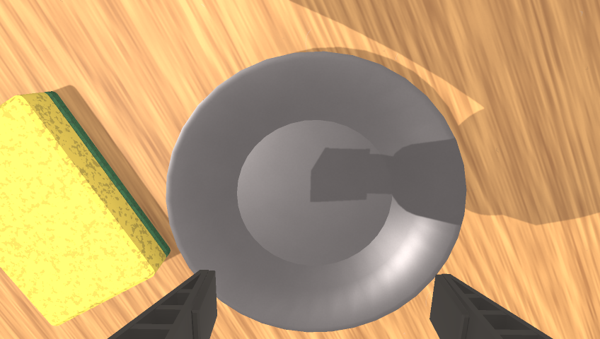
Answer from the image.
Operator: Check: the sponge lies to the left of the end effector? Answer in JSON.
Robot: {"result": true}
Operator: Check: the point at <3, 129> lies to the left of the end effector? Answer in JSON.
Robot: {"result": true}
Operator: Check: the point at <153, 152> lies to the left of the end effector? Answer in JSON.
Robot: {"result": true}
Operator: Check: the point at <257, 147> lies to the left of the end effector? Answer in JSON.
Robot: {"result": true}
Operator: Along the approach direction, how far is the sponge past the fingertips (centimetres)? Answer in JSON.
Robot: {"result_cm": 6.2}
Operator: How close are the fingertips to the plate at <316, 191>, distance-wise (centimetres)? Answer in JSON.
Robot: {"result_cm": 8.2}
